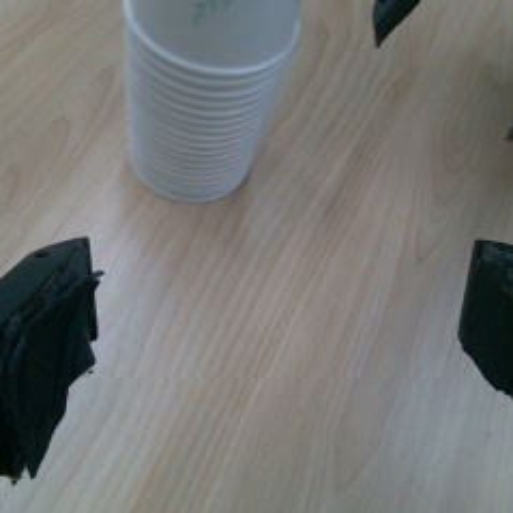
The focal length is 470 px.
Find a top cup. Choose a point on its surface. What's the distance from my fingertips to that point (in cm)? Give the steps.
Where the fingertips would meet: at (271, 288), depth ≈ 11.4 cm
Top cup: at (192, 26), depth ≈ 16.4 cm
Ahead = object depth − fingertip depth = 16.4 − 11.4 = 5.0 cm
Right of the fingertips ≈ -2.4 cm
Down from the fingertips ≈ -8.9 cm
Total distance = √(ahead² + right² + down²) = √(5.0² + (-2.4)² + (-8.9)²) = 10.5 cm
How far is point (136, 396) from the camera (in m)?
0.214
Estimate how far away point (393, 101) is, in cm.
32.5
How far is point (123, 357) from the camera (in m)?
0.220
